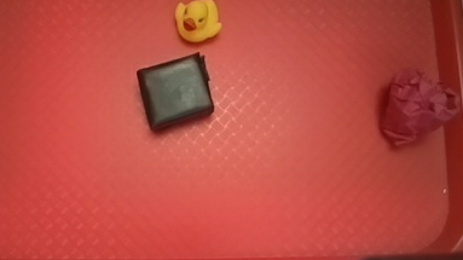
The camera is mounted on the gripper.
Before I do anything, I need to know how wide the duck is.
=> about 1.3 in
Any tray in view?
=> yes
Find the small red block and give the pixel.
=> no small red block in view
